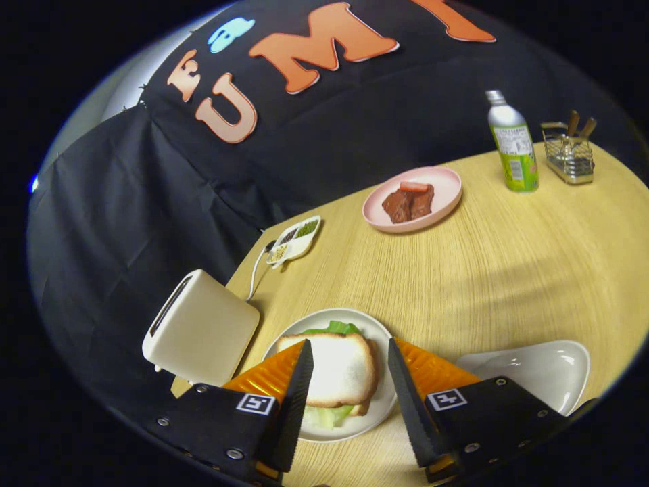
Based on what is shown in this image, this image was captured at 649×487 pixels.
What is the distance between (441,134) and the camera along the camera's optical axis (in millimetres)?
460

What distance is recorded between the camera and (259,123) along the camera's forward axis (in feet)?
2.151

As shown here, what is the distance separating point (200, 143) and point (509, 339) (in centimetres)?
123.0

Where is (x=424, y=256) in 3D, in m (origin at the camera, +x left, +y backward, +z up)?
(-0.140, -0.291, -0.020)

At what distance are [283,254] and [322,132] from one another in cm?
43.7

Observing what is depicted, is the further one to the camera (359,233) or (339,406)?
(359,233)

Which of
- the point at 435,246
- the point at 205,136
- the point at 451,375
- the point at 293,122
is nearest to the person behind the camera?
the point at 451,375

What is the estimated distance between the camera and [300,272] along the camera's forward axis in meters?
0.453

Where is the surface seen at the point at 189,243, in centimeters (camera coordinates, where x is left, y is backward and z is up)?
(66.0, -94.1, 0.5)

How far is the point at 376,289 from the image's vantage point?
0.975 feet

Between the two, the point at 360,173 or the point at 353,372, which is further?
the point at 360,173

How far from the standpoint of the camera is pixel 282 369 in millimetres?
100

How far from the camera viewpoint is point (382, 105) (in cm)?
46.7

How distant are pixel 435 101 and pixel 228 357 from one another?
2.537ft

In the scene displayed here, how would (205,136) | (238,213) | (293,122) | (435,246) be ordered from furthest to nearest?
(238,213) > (205,136) > (293,122) > (435,246)

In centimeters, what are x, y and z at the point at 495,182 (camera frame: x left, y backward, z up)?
(-30.9, -30.7, 13.6)

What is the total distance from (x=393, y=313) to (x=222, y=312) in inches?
10.68

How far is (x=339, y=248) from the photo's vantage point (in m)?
0.434

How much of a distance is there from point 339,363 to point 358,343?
3.1 centimetres

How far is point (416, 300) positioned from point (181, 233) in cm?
106.4

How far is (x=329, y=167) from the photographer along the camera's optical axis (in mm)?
706

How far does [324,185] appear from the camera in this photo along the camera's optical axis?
0.780m
